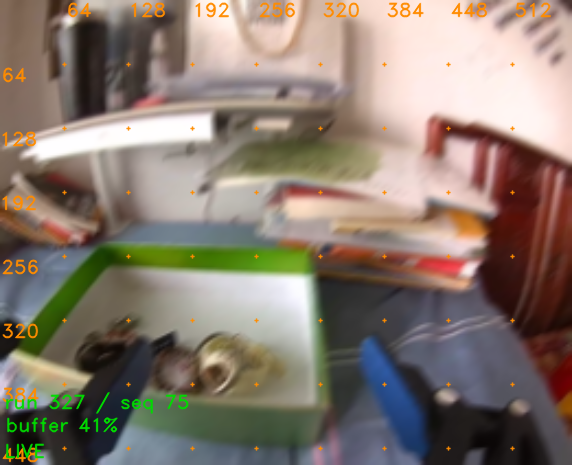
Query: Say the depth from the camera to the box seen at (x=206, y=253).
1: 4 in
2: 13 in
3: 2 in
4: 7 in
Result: 2
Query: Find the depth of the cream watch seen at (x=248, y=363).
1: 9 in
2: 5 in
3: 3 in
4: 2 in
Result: 1
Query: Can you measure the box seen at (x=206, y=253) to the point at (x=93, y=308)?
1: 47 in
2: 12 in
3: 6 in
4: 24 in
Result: 3
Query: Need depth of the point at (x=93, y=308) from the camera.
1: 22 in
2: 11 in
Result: 2
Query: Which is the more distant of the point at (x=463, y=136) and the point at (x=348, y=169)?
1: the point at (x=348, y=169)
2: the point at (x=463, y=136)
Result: 2
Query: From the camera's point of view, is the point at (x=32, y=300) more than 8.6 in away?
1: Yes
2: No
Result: 1
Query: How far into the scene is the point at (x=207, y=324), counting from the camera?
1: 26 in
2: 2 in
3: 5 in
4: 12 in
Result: 4
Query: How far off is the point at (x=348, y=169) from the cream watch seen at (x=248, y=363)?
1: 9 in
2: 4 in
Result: 1
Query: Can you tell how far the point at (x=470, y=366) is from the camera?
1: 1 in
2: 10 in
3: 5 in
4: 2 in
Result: 2
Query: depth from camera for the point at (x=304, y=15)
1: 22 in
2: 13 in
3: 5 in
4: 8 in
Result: 2
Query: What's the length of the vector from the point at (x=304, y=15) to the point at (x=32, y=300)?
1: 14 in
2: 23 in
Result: 2
